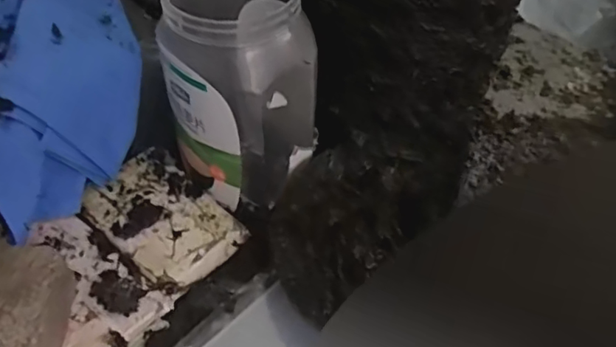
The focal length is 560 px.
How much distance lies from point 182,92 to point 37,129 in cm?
12.6

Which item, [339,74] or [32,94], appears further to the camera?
[339,74]

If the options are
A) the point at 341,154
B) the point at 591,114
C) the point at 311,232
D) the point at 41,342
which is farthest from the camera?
the point at 591,114

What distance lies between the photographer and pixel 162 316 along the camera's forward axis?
46.5 centimetres

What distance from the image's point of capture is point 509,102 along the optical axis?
0.727 metres

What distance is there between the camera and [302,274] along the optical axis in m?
0.444

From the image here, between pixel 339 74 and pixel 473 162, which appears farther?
pixel 339 74

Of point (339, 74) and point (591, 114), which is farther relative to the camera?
point (591, 114)

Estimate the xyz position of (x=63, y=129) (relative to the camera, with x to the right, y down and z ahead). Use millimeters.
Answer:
(-208, -37, 486)

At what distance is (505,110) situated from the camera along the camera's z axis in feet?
2.345

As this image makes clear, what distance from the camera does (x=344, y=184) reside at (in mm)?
462

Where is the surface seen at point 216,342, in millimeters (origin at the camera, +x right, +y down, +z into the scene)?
(-74, 137, 449)

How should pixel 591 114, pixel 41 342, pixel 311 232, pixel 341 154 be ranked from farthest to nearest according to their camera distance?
pixel 591 114, pixel 341 154, pixel 311 232, pixel 41 342

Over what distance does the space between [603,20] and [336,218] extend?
5.815 ft

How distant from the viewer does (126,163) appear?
558 mm

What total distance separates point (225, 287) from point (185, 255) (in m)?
0.045

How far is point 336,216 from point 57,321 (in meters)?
0.223

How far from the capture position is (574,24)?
1.857 metres

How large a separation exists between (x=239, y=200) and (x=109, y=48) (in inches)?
7.21

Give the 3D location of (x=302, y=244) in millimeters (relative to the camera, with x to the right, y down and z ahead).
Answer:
(-5, 57, 448)

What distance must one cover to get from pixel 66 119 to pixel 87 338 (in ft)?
0.608

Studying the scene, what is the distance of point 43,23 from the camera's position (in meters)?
0.507

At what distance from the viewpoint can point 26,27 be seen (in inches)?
19.48
